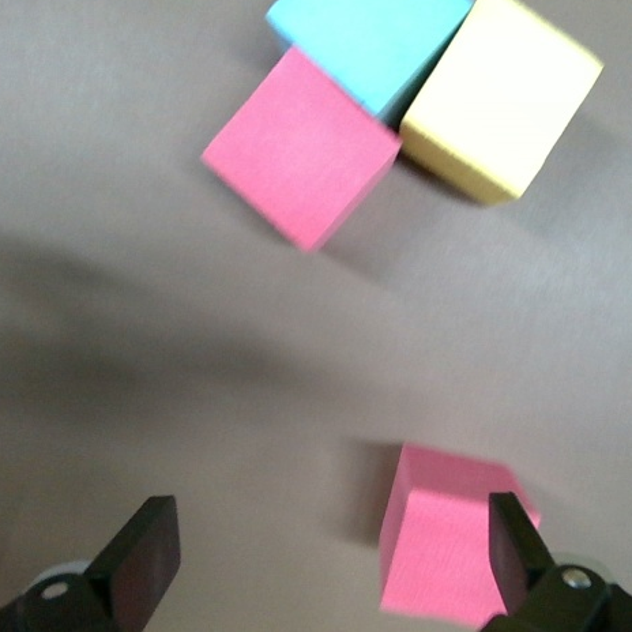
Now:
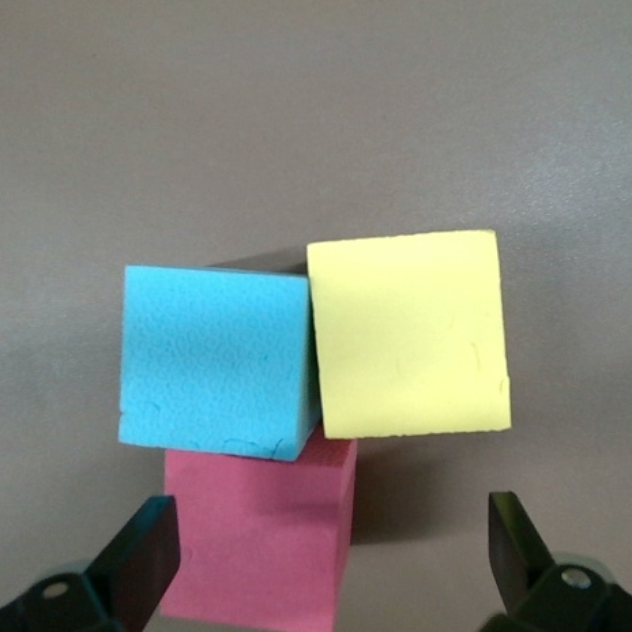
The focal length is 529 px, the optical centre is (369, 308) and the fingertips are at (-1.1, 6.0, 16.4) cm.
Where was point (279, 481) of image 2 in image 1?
[353, 121]
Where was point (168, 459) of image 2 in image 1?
[288, 53]
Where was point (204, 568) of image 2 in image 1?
[255, 135]
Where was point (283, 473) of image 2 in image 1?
[360, 118]
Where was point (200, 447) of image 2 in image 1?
[316, 62]
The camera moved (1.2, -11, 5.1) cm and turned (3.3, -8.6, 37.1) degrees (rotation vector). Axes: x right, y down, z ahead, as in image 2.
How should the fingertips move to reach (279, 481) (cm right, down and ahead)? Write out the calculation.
Match in image 1: (353, 121)
Lens distortion: small
Corrected for the turn = (353, 121) rotated by (-3.3, 8.6, -37.1) degrees = (329, 176)
Shift in y = 176 - 481 = -305 px
Pixels from centre = 176 - 308 = -132 px
Depth = (focal length * move down - pixels from centre * move ahead) / shift = (529 * (-11) - (-132) * 5.1) / (-305) = (-5819 - (-673.2)) / (-305) = -5145.8 / (-305) = 16.9 cm
Right of the camera = (x - centre x) * depth / focal length = (279 - 369) * 16.9 / 529 = -2.9 cm
Down from the camera = (y - centre y) * depth / focal length = (481 - 308) * 16.9 / 529 = 5.5 cm
From the fingertips = (right, down, depth) - fingertips = (-2.9, 5.5, 16.9) - (-1.1, 6.0, 16.4) = (-1.8, -0.5, 0.5) cm
Would closing now pinch that exact spot? maybe
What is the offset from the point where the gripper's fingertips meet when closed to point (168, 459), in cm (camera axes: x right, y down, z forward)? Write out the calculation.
Match in image 1: (288, 53)
Lens distortion: small
Corrected for the turn = (288, 53) rotated by (-3.3, 8.6, -37.1) degrees = (243, 165)
Shift in y = 165 - 459 = -294 px
Pixels from centre = 165 - 308 = -143 px
Depth = (focal length * move down - pixels from centre * move ahead) / shift = (529 * (-11) - (-143) * 5.1) / (-294) = (-5819 - (-729.3)) / (-294) = -5089.7 / (-294) = 17.3 cm
Right of the camera = (x - centre x) * depth / focal length = (168 - 369) * 17.3 / 529 = -6.6 cm
Down from the camera = (y - centre y) * depth / focal length = (459 - 308) * 17.3 / 529 = 4.9 cm
From the fingertips = (right, down, depth) - fingertips = (-6.6, 4.9, 17.3) - (-1.1, 6.0, 16.4) = (-5.5, -1.1, 0.9) cm
Would closing now pinch that exact spot? no
